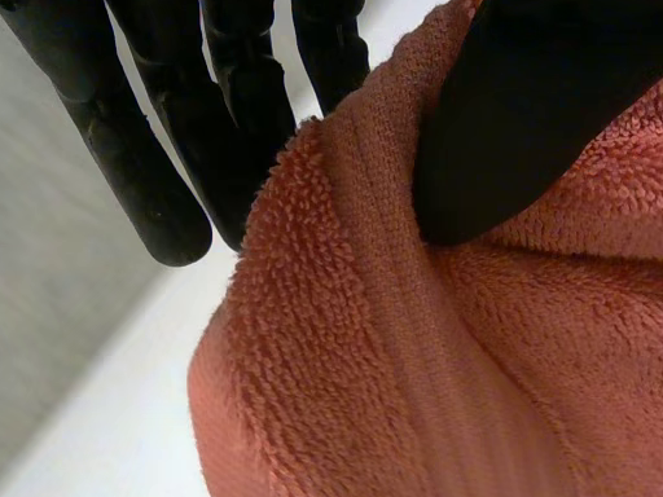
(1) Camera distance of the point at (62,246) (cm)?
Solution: around 58.4 cm
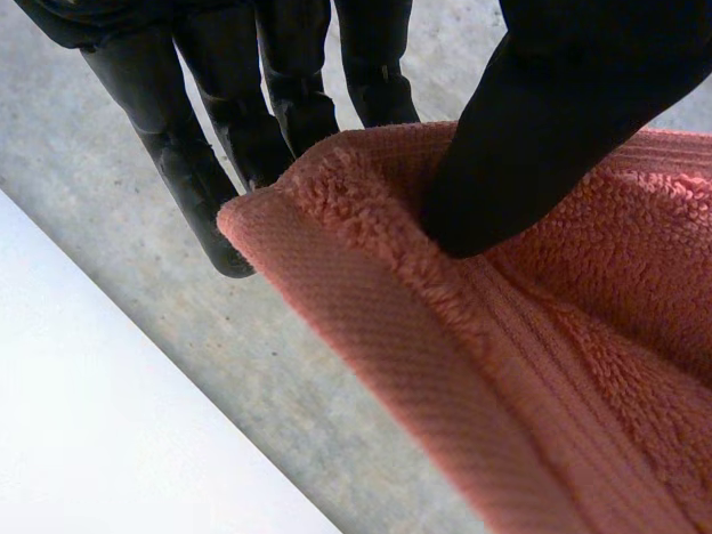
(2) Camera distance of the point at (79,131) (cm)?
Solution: around 75.5 cm
